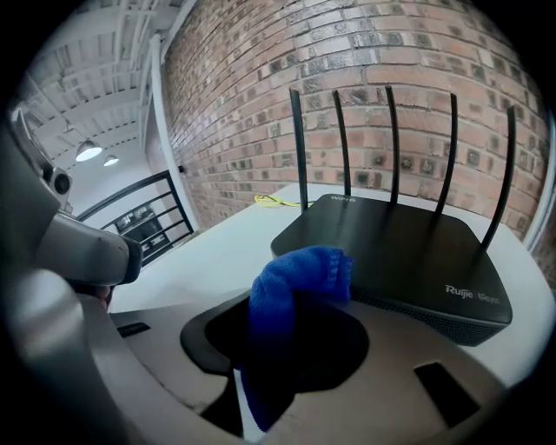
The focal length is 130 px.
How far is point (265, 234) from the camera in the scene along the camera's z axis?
232 millimetres

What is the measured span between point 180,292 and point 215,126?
2.816 ft

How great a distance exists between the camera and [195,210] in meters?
1.576

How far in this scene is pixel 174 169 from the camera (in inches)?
40.63

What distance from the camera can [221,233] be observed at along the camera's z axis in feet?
0.841

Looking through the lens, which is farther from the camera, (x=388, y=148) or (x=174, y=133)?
(x=174, y=133)

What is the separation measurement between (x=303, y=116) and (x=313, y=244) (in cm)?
45.3

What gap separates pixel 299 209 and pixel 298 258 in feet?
0.702

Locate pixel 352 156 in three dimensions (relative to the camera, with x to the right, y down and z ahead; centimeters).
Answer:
(23.0, -20.2, 34.7)

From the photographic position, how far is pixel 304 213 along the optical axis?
18.3 centimetres

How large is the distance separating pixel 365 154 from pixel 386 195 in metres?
0.136

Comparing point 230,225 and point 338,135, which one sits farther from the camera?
point 338,135

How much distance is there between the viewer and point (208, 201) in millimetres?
1148

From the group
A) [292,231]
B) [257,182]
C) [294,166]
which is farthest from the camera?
[257,182]

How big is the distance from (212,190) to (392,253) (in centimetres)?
115.2

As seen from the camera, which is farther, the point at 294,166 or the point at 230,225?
the point at 294,166

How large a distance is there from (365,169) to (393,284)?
0.386 metres

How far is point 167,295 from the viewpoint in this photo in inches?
5.22

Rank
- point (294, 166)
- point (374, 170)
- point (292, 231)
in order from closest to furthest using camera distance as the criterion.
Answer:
1. point (292, 231)
2. point (374, 170)
3. point (294, 166)

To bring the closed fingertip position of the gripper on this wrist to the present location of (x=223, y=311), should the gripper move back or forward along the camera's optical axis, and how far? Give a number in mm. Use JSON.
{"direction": "back", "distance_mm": 42}

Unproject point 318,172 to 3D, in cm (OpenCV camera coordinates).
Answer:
(14.6, -17.6, 44.2)

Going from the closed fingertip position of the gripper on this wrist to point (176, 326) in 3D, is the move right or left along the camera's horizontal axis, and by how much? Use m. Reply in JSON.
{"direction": "left", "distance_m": 0.102}

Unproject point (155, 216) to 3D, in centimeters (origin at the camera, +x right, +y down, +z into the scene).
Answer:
(-141.0, -5.6, 118.7)

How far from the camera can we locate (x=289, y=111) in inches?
15.15

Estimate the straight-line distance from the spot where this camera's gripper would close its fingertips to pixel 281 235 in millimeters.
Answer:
56

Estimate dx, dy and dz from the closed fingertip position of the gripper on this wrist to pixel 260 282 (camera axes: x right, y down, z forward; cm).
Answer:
(-0.5, -0.9, -1.8)

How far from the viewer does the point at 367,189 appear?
1.186 feet
